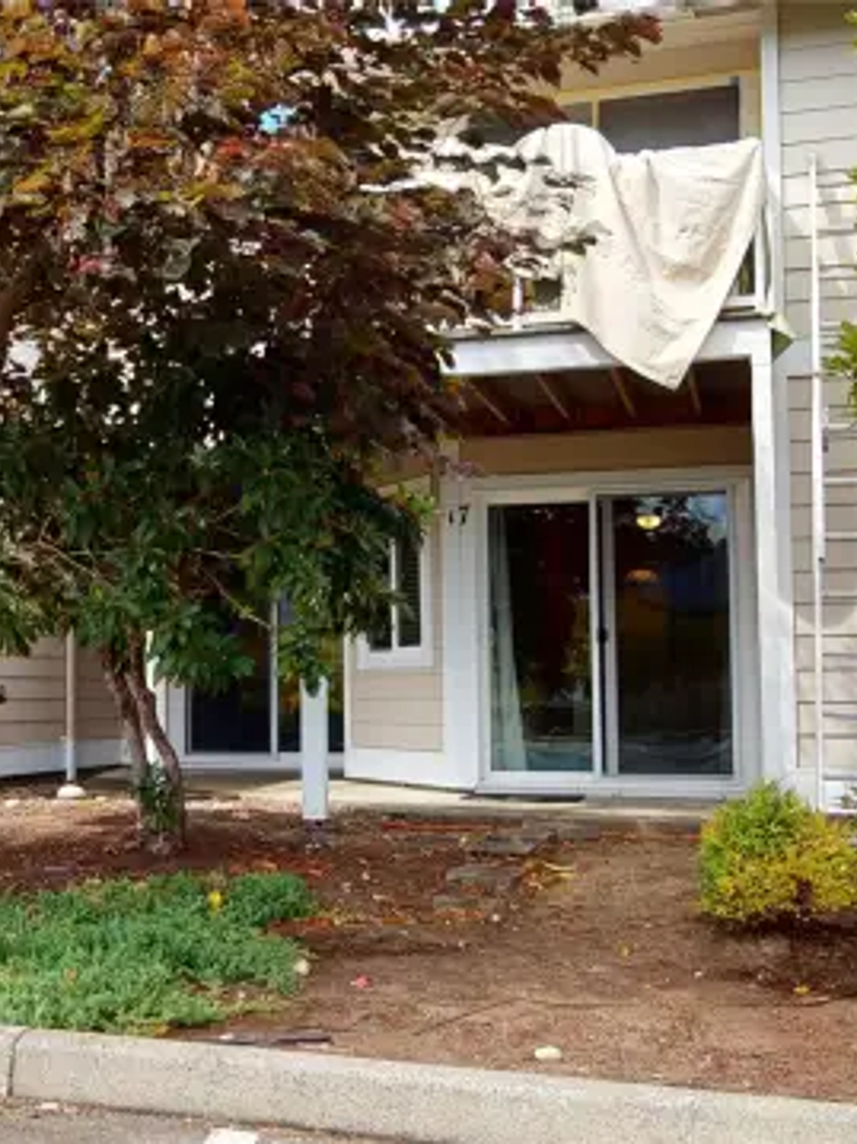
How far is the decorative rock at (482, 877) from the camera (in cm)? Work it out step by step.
Edge pixels: (446, 876), (516, 878)
True size ≈ 35.1 cm
Apparent size = √((516 - 446)² + (878 - 876)²) = 70 px
Focal length ≈ 1450 px
Depth = focal length · true size / apparent size = 1450 · 35.1 / 70 = 727.1 cm
